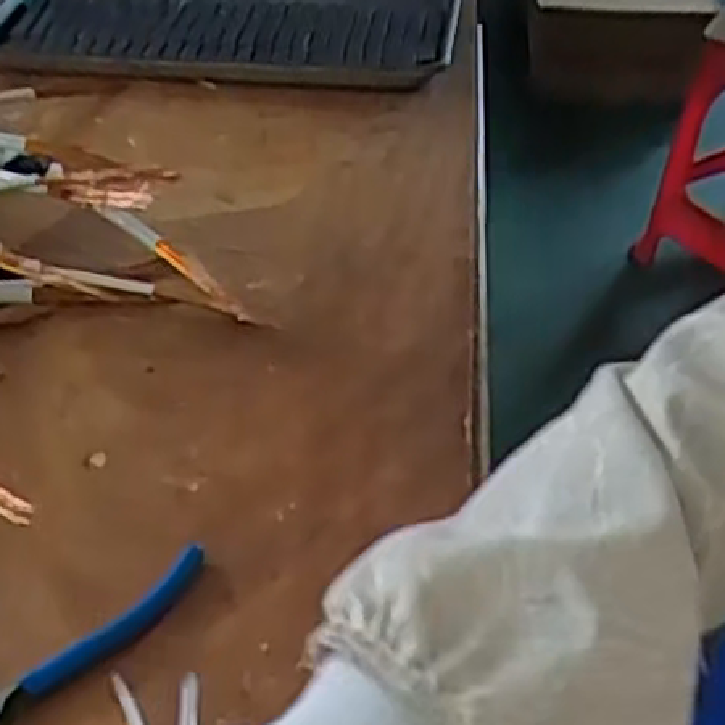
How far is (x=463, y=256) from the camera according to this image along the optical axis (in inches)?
29.49

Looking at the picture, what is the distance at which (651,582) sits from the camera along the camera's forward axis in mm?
325

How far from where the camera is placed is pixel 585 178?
2450 mm

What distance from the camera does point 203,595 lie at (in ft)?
1.72

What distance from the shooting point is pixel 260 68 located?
929 millimetres

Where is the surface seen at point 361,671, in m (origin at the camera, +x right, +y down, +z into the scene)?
(0.000, 0.083, 0.319)

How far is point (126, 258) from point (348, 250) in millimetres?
138

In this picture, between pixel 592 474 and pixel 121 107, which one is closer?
pixel 592 474

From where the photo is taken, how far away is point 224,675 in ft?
1.60

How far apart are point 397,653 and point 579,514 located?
0.227 ft

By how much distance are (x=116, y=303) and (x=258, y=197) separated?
14.9 cm

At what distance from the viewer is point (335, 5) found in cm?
102.9

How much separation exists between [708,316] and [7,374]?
15.61 inches

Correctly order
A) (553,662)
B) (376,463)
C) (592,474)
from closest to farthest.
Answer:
(553,662) < (592,474) < (376,463)

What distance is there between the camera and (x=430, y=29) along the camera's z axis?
3.349ft

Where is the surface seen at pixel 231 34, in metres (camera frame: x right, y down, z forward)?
(-0.108, -0.270, 0.981)

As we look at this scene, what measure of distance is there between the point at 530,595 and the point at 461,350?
367 mm

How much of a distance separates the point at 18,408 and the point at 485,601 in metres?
0.37

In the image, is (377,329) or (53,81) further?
(53,81)

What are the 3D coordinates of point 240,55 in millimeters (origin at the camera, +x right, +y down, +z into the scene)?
(-96, -241, 937)

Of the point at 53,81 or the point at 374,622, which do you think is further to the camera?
the point at 53,81

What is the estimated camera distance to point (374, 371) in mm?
659

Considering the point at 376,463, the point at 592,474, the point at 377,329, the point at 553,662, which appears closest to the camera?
the point at 553,662
